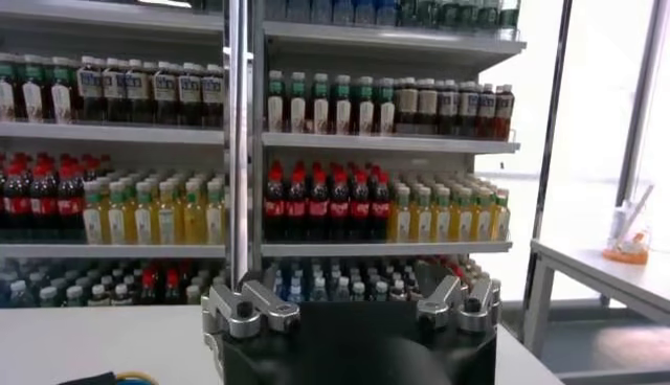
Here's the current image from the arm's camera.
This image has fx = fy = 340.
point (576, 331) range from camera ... 196.5 cm
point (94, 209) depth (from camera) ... 104.3 cm
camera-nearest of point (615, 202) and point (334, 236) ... Point (334, 236)
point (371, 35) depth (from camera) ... 109.7 cm
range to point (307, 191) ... 115.8 cm
